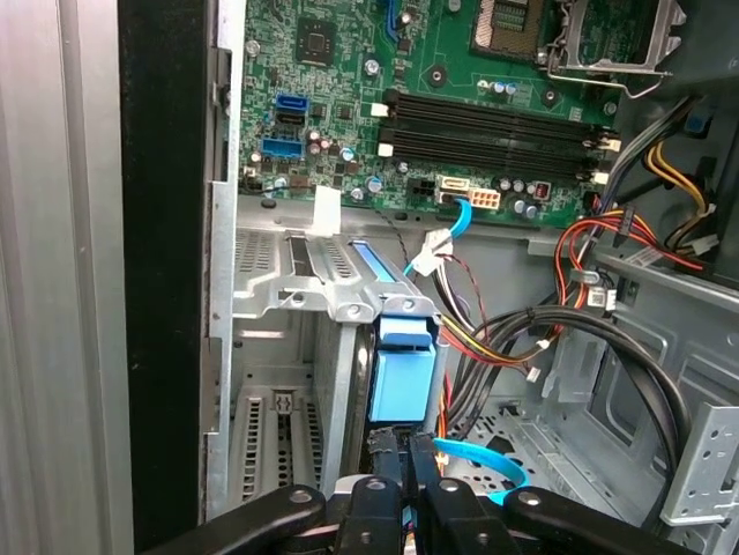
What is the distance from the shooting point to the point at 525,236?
32.3 cm

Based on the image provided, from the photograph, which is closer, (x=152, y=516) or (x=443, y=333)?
(x=152, y=516)

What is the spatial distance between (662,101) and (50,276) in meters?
0.415

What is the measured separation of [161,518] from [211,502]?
16mm

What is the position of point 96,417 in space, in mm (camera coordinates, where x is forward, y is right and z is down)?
(310, -187, 92)

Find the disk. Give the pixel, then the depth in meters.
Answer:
[403, 375], 0.162 meters

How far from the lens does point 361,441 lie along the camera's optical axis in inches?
6.74

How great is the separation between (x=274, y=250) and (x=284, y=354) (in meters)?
0.112

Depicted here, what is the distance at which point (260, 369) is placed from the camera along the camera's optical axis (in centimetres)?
31.8

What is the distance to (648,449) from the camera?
25.8 centimetres

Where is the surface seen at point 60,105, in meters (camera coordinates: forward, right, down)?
(0.253, -0.173, -0.099)

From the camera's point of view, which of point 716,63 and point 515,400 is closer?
point 716,63

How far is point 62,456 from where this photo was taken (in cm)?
31.4

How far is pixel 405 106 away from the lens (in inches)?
10.46

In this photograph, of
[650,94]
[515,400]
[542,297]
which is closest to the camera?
[650,94]

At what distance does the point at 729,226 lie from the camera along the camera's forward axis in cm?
33.1

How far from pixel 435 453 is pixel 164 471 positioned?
0.083m

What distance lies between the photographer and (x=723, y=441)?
0.195 metres
